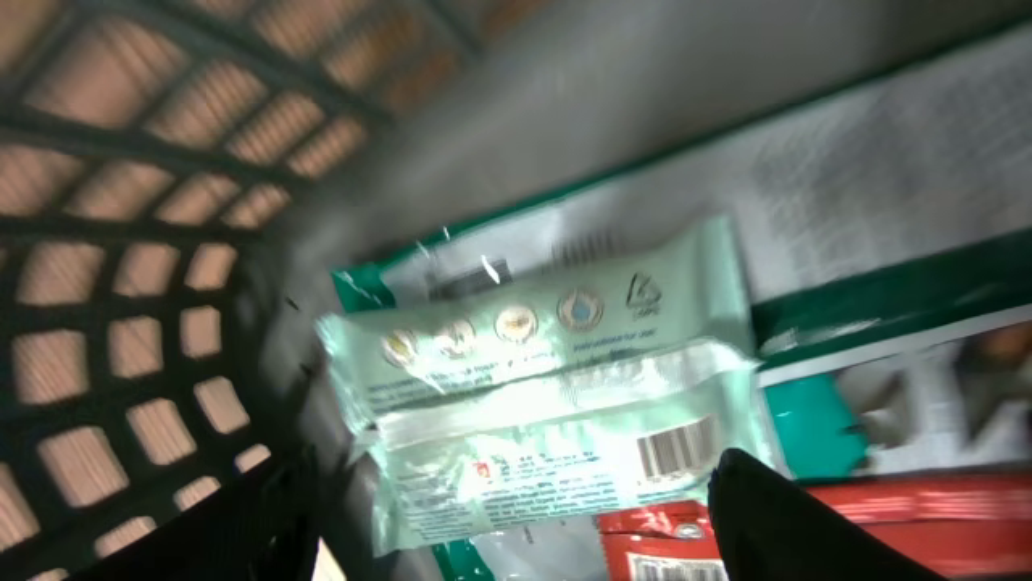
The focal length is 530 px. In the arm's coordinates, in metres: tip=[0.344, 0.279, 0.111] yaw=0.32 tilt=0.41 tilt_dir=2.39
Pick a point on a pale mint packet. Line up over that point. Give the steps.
Pale mint packet: pixel (610, 309)
Spot straight below the gripper: (555, 391)
Error right in the picture: about 0.014 m
Error up in the picture: about 0.024 m
Picture right, in the arm's axes = (cos(yaw), sin(yaw)) = (cos(0.32), sin(0.32)) = (0.949, 0.315)
Picture up, in the arm's axes = (-sin(yaw), cos(yaw)) = (-0.315, 0.949)
Move = error right * picture right + error up * picture up = 0.014 * (0.949, 0.315) + 0.024 * (-0.315, 0.949) = (0.006, 0.027) m
New position = tip + move = (0.344, 0.279) + (0.006, 0.027) = (0.350, 0.306) m
Distance to move = sqrt(0.006^2 + 0.027^2) = 0.028 m
Already lined up (within 0.02 m)? 0.028 >= 0.02, so no
